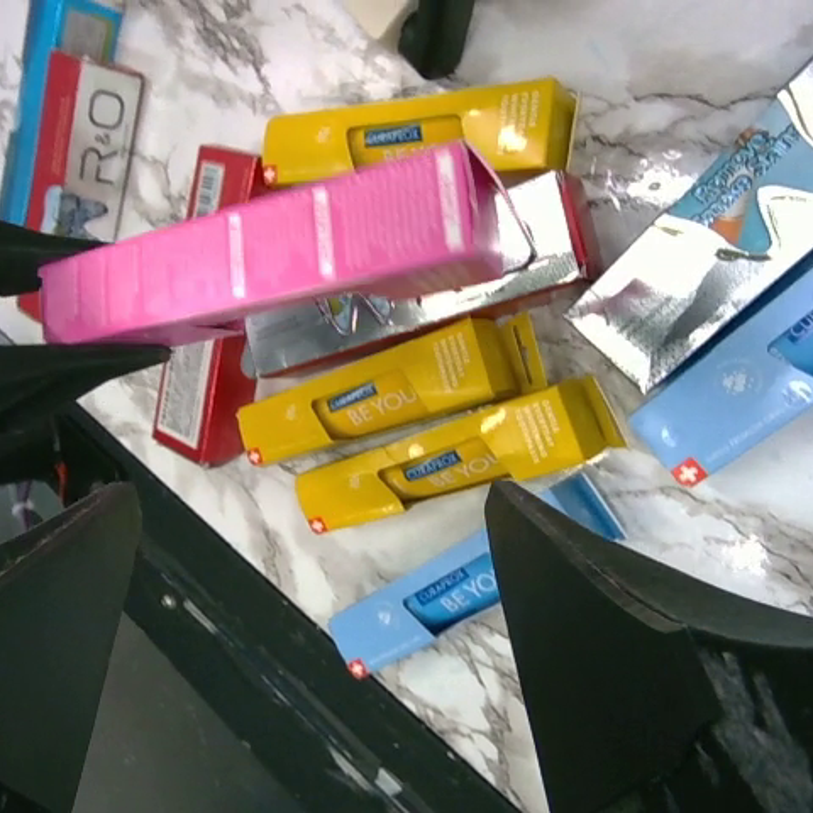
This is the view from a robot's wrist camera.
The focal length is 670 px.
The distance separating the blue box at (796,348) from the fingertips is twenty centimetres.
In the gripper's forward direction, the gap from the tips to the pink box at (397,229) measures seven centimetres.
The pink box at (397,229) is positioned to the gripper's right.
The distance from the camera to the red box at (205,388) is forty centimetres.
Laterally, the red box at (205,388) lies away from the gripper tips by seven centimetres to the left.
